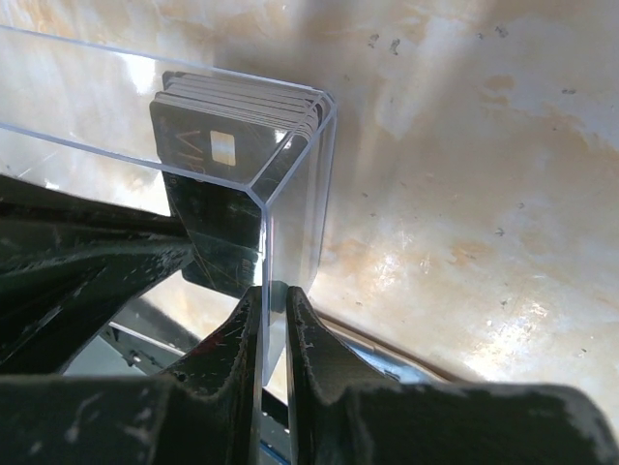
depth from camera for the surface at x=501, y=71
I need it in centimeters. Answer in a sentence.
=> In this image, the depth of the surface at x=501, y=71 is roughly 11.2 centimeters.
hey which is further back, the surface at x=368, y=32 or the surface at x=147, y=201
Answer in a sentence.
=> Of the surface at x=368, y=32 and the surface at x=147, y=201, the one with the larger depth is the surface at x=147, y=201.
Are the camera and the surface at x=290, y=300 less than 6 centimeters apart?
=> no
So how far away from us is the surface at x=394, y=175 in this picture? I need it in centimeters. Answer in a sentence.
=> The range from the camera to the surface at x=394, y=175 is 14.7 centimeters.
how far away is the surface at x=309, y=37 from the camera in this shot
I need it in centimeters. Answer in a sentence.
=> From the lens, the surface at x=309, y=37 is about 13.4 centimeters away.
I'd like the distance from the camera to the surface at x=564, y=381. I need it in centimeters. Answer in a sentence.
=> The camera sees the surface at x=564, y=381 at a depth of 15.9 centimeters.
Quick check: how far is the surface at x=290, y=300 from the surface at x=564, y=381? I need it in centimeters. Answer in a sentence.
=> The estimated distance from the surface at x=564, y=381 to the surface at x=290, y=300 is 11.2 centimeters.
